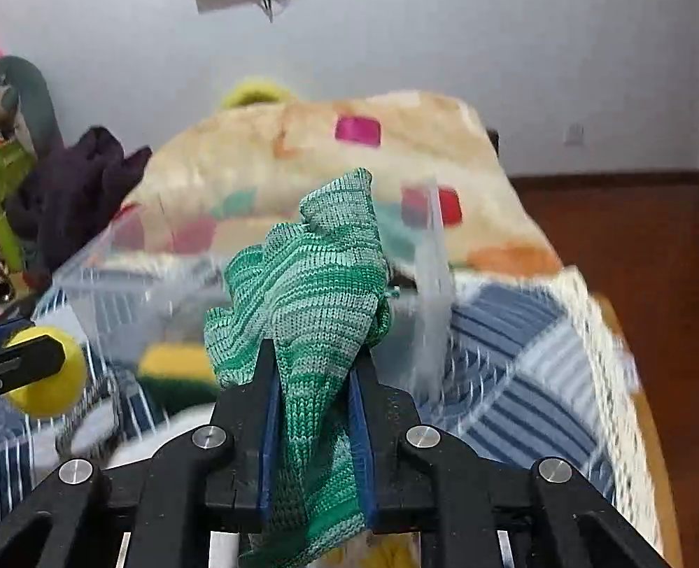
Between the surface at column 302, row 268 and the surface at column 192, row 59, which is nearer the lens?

The surface at column 302, row 268 is closest.

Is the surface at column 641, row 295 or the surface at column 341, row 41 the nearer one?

The surface at column 641, row 295 is nearer the lens.

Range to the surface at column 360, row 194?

I'd say 0.13 meters.

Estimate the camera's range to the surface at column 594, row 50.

The camera is 1.32 meters from the surface at column 594, row 50.

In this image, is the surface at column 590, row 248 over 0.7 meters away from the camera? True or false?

True.

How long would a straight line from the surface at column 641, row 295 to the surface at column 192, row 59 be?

Somewhere around 1.75 meters.

